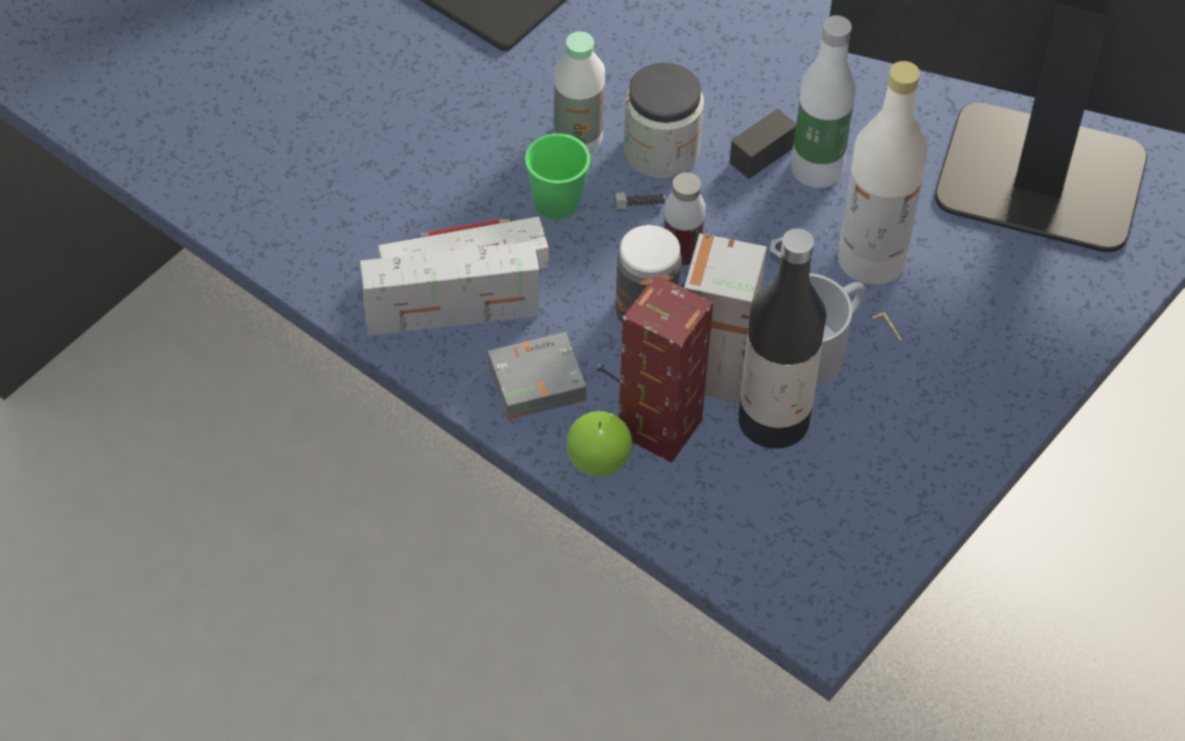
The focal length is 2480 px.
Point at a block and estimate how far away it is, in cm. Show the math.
Position in the image: (762, 144)
Edges: (732, 165), (793, 122)
Size in pixels = √((793 − 732)² + (165 − 122)²) = 75 px
True size ≈ 8.5 cm
Distance from the camera = focal length × true size / size in pixels = 2480 × 8.5 / 75 = 281.1 cm
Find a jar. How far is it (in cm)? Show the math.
Position in the image: (663, 119)
Edges: (658, 177), (667, 63)
Size in pixels = √((667 − 658)² + (177 − 63)²) = 114 px
True size ≈ 12.9 cm
Distance from the camera = focal length × true size / size in pixels = 2480 × 12.9 / 114 = 280.6 cm
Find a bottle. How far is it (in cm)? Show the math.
Position in the image: (825, 109)
Edges: (800, 97), (853, 105)
Size in pixels = √((853 − 800)² + (105 − 97)²) = 54 px
True size ≈ 5.9 cm
Distance from the camera = focal length × true size / size in pixels = 2480 × 5.9 / 54 = 271.0 cm
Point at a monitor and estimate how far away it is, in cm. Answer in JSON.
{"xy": [1063, 81], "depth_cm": 264.7}
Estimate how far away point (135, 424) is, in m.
3.495
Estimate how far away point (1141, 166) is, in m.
2.823
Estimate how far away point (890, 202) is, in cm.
261.4
